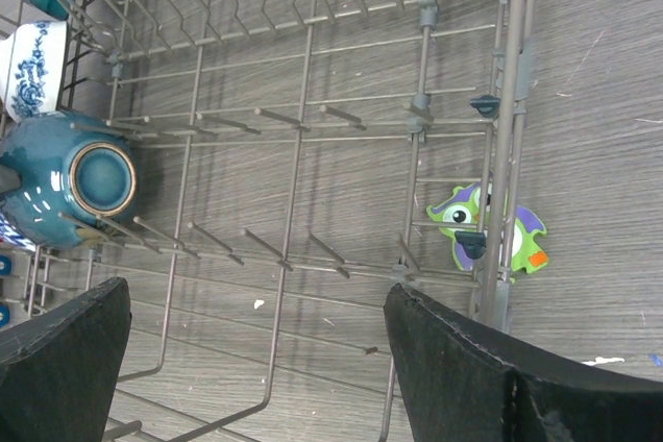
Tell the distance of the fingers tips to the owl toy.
The owl toy is located 19.4 centimetres from the end effector's fingertips.
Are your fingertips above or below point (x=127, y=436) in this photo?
The fingertips appear above point (x=127, y=436) in the photo.
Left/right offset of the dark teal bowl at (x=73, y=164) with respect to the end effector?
The off-center distance of the dark teal bowl at (x=73, y=164) from the gripper centerline is 14.6 centimetres left.
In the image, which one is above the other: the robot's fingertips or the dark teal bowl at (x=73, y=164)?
In the image, the dark teal bowl at (x=73, y=164) is above the robot's fingertips.
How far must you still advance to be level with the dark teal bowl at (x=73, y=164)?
The gripper's remaining advance to be level with the dark teal bowl at (x=73, y=164) is 18.7 centimetres.
